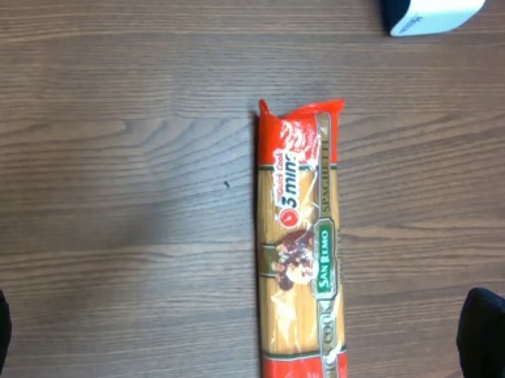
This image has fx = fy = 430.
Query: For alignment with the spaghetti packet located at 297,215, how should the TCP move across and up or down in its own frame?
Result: 69 mm right; 154 mm down
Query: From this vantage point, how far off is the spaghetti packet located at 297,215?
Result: ~410 mm
